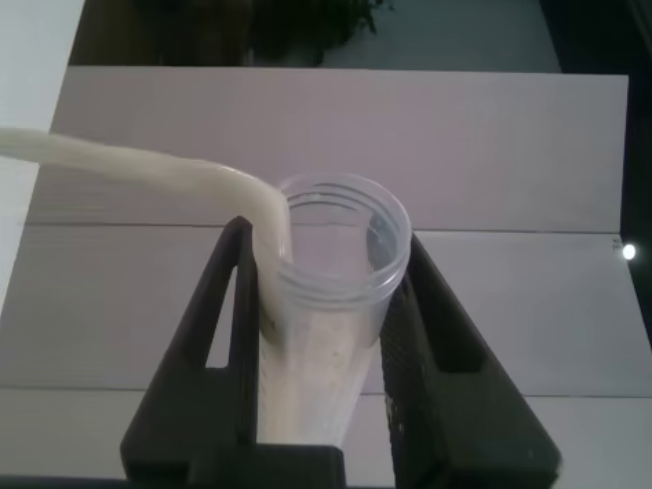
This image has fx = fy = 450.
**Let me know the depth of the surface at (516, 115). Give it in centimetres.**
~119.6 cm.

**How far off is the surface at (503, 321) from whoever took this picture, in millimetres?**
~1161 mm.

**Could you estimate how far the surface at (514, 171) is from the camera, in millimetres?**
~1186 mm.

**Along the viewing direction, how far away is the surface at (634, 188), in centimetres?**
~262.7 cm.

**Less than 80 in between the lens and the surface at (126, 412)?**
Yes.

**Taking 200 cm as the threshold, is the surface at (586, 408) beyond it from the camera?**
No.

